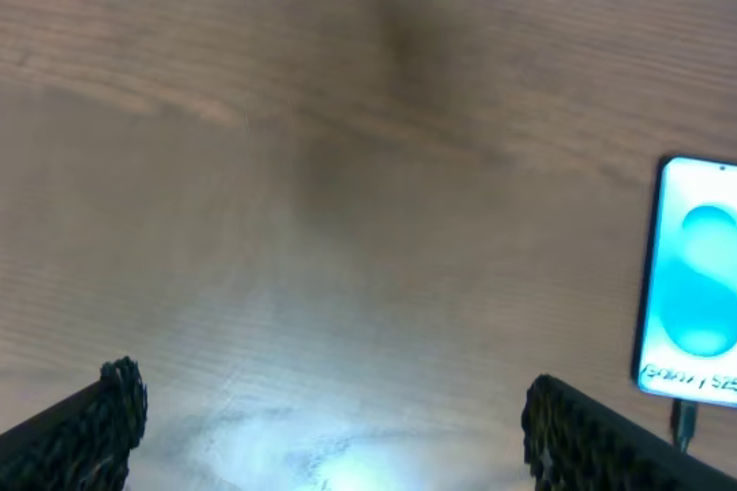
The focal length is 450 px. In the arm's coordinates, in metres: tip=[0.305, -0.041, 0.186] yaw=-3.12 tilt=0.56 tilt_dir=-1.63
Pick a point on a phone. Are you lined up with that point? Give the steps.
Phone: pixel (700, 311)
Spot straight below the gripper: (318, 326)
Offset right in the picture ≈ 0.251 m
Offset up in the picture ≈ 0.011 m
Picture right, in the arm's axes = (cos(yaw), sin(yaw)) = (cos(-3.12), sin(-3.12)) = (-1.000, -0.022)
Picture up, in the arm's axes = (-sin(yaw), cos(yaw)) = (0.022, -1.000)
Move = offset right · picture right + offset up · picture up = 0.251 · (-1.000, -0.022) + 0.011 · (0.022, -1.000) = (-0.251, -0.017) m
Target = tip + move = (0.305, -0.041) + (-0.251, -0.017) = (0.054, -0.058) m
Distance to move = √((-0.251)² + (-0.017)²) = 0.252 m
Lined up (within 0.02 m)? 0.252 ≥ 0.02, so no
